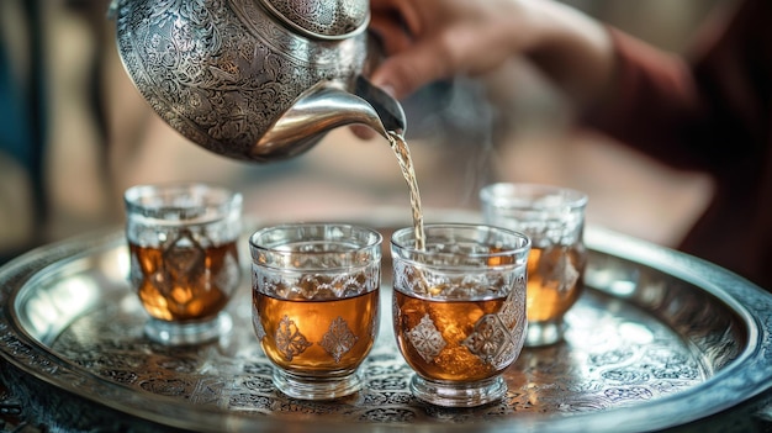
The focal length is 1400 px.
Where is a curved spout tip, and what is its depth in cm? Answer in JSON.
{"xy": [328, 117], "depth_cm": 62.9}
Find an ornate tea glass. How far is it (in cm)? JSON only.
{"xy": [459, 310], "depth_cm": 59.9}
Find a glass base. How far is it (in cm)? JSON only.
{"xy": [459, 391], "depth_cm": 61.3}
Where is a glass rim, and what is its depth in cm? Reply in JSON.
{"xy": [459, 226], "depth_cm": 66.6}
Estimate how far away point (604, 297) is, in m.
0.77
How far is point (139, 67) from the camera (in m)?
0.63
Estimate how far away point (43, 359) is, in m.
0.61
